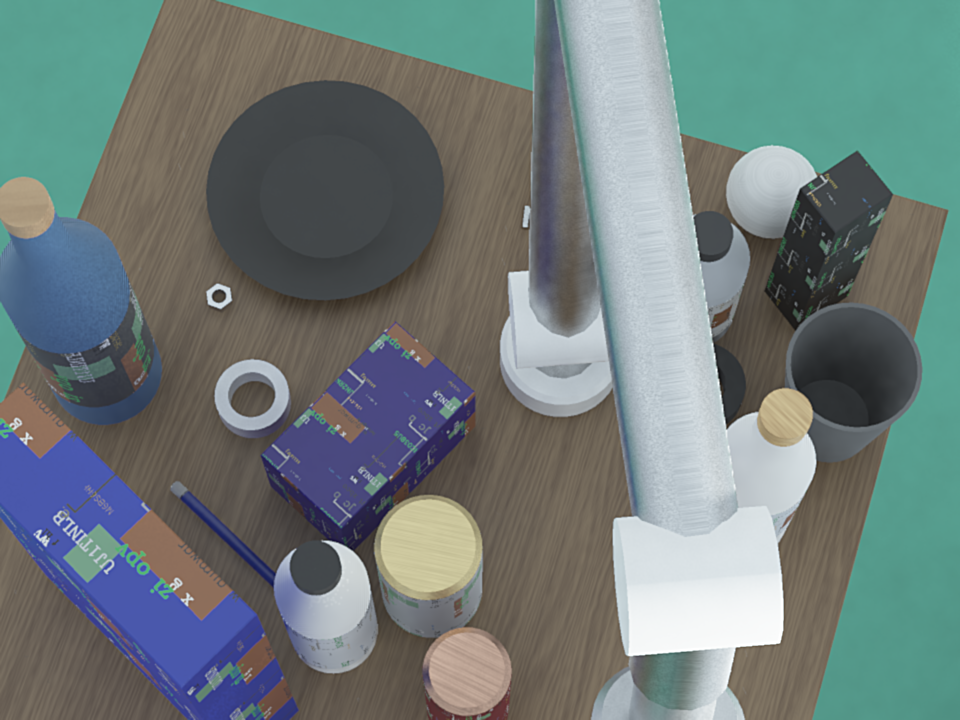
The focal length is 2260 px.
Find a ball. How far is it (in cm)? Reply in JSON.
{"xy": [767, 189], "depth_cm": 152.0}
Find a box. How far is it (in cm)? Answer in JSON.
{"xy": [827, 238], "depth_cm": 139.6}
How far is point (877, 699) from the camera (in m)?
2.280
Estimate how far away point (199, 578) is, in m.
1.195
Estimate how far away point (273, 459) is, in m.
1.443
